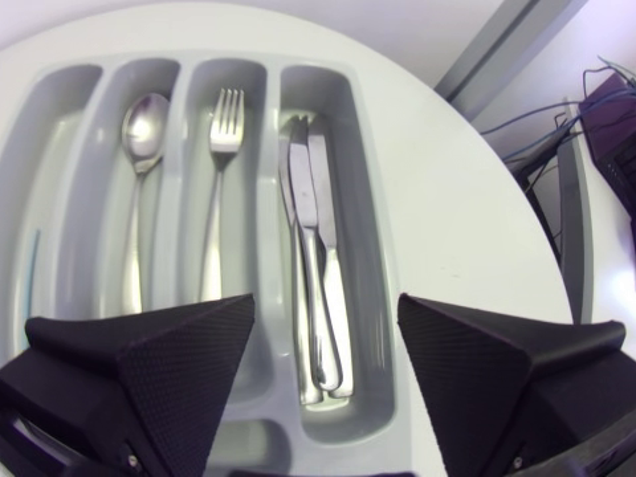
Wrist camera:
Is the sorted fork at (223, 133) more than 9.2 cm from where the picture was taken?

yep

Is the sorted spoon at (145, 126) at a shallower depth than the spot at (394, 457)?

nope

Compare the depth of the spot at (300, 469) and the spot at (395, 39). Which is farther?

the spot at (395, 39)

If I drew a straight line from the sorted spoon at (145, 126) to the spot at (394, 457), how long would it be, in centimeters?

27.9 cm

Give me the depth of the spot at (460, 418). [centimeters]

6.4 cm

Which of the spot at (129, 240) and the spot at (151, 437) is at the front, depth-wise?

the spot at (151, 437)

